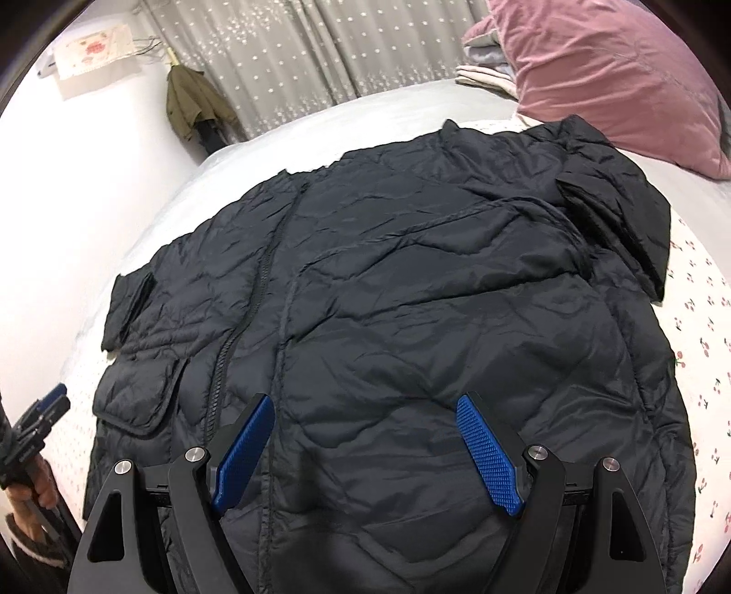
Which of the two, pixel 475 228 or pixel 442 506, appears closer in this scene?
pixel 442 506

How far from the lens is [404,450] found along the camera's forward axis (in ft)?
0.419

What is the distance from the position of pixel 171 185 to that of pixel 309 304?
7.493ft

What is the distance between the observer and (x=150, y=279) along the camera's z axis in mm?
368

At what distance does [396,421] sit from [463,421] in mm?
41

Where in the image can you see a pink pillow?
(606, 69)

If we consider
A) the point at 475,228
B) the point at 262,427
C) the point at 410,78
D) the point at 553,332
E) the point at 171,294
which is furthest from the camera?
the point at 410,78

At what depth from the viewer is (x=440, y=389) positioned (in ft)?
0.444

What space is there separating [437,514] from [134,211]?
2107 millimetres

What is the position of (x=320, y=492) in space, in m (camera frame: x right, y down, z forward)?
(-0.025, 0.090, 0.127)

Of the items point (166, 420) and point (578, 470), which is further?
point (166, 420)

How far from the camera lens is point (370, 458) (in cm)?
13.0

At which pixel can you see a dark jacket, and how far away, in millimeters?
[389, 297], 178 millimeters

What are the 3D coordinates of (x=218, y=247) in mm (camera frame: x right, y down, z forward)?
(-226, -107, 381)

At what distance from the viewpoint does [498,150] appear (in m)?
0.265

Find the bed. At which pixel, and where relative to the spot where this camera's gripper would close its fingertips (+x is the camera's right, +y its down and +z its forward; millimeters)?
(356, 109), offset (-42, -818, 728)

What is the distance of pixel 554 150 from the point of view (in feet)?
0.793

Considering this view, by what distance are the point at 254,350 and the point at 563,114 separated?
61.1cm

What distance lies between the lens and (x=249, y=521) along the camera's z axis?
12.6 centimetres

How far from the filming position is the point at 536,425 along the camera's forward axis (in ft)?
0.369
